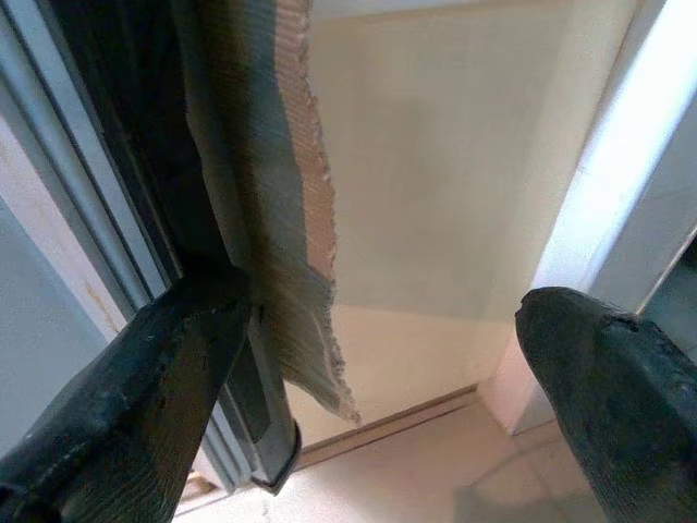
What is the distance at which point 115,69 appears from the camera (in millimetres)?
63

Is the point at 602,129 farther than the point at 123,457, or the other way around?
the point at 602,129

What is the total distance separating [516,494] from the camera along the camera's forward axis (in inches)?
32.11

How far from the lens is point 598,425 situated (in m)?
0.073

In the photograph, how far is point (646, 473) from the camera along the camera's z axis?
6.2cm

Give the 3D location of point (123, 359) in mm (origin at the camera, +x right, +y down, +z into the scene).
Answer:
(-32, 15, 62)

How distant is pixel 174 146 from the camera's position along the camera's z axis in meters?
0.072

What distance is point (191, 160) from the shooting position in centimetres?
7.6

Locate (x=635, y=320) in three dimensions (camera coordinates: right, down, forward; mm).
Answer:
(47, 11, 72)

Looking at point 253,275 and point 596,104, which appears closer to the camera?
point 253,275

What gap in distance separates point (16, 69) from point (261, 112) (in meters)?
0.035

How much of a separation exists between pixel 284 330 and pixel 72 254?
0.052 metres

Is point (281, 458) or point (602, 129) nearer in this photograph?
point (281, 458)

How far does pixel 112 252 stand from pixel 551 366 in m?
0.088

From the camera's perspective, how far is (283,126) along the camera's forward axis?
75 millimetres

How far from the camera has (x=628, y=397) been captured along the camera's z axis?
0.065 m

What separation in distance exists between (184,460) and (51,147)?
2.14 inches
